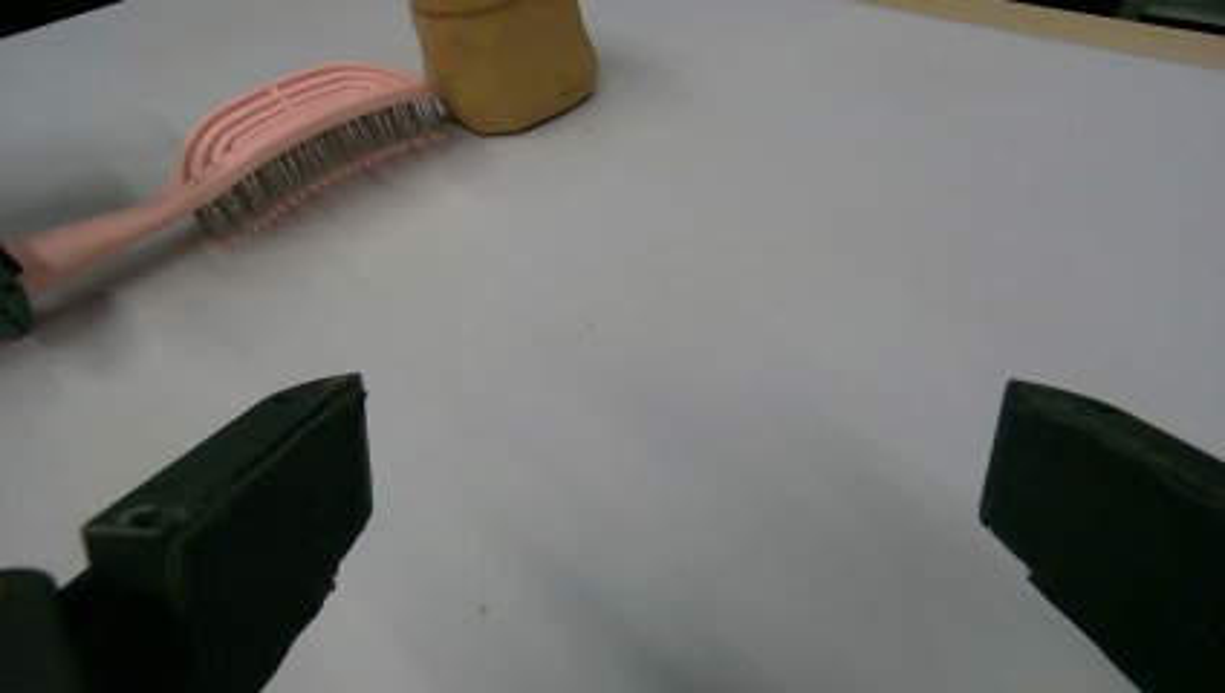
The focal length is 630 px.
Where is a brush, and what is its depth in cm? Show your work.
Pixel: (339, 116)
Edge pixels: (198, 126), (249, 229)
Apparent size = sqrt((249 - 198)**2 + (229 - 126)**2) = 115 px
True size ~ 5.2 cm
Distance from the camera = focal length * true size / apparent size = 630 * 5.2 / 115 = 28.5 cm
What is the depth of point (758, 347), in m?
0.201
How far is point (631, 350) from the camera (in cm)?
20.6
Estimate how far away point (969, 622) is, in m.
0.141
